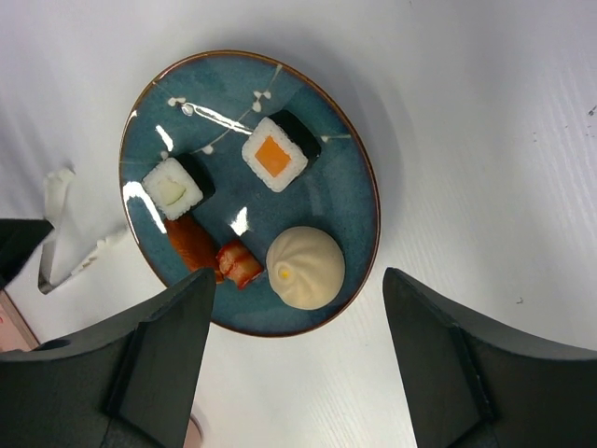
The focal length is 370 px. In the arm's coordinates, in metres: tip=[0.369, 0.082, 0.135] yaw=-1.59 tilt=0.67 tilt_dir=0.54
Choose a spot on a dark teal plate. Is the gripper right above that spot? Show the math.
Dark teal plate: at (336, 215)
Where the gripper would land: (359, 212)
Offset right in the picture ≈ -0.018 m
Offset up in the picture ≈ -0.005 m
Picture right, in the arm's axes = (cos(yaw), sin(yaw)) = (cos(-1.59), sin(-1.59)) = (-0.019, -1.000)
Picture up, in the arm's axes = (-sin(yaw), cos(yaw)) = (1.000, -0.019)
Move = offset right × picture right + offset up × picture up = -0.018 × (-0.019, -1.000) + (-0.005) × (1.000, -0.019) = (-0.005, 0.018) m
New position = tip + move = (0.369, 0.082) + (-0.005, 0.018) = (0.364, 0.100) m
Length of the move = √((-0.005)² + 0.018²) = 0.019 m
Lined up (within 0.02 m)? 0.019 < 0.02, so yes
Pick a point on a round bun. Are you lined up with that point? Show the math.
Round bun: at (305, 267)
Where the gripper would land: (359, 212)
Offset right in the picture ≈ -0.028 m
Offset up in the picture ≈ -0.034 m
Picture right, in the arm's axes = (cos(yaw), sin(yaw)) = (cos(-1.59), sin(-1.59)) = (-0.019, -1.000)
Picture up, in the arm's axes = (-sin(yaw), cos(yaw)) = (1.000, -0.019)
Move = offset right × picture right + offset up × picture up = -0.028 × (-0.019, -1.000) + (-0.034) × (1.000, -0.019) = (-0.033, 0.029) m
New position = tip + move = (0.369, 0.082) + (-0.033, 0.029) = (0.336, 0.111) m
Length of the move = √((-0.033)² + 0.029²) = 0.044 m
Lined up (within 0.02 m)? 0.044 ≥ 0.02, so no
